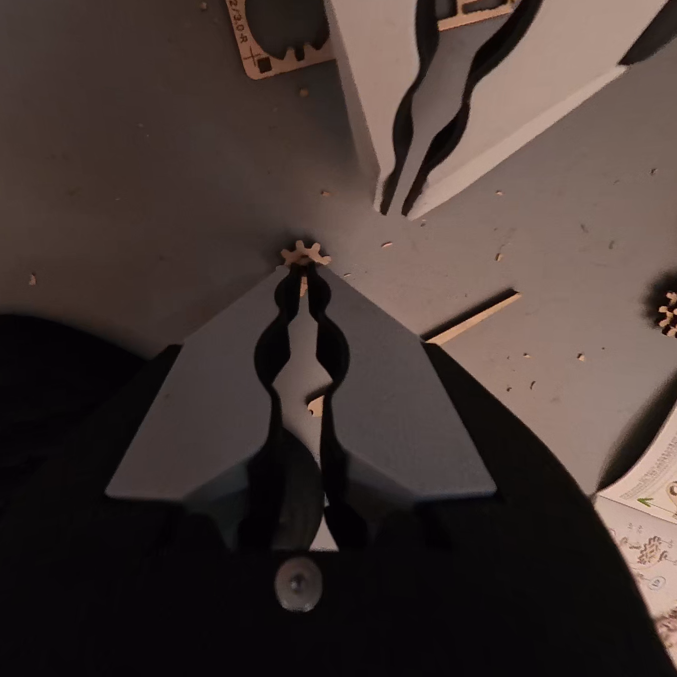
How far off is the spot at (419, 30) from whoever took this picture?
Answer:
8.0 cm
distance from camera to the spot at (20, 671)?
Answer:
4.4 cm
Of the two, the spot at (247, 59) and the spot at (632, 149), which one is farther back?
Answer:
The spot at (632, 149)
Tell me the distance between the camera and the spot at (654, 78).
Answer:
15.8 cm
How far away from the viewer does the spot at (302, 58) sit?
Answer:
13.6 cm
